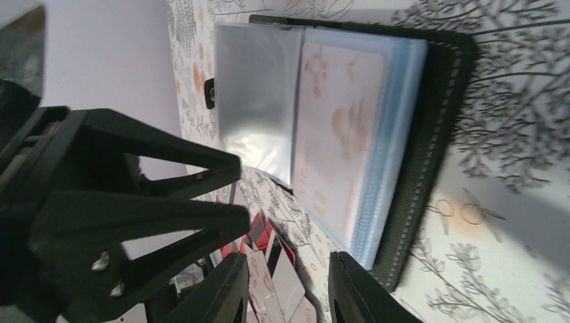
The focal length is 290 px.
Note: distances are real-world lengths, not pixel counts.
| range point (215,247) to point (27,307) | 71 millimeters |
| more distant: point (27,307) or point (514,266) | point (27,307) |
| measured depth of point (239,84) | 172 millimeters |
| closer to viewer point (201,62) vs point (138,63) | point (201,62) |
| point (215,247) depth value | 136 millimeters |
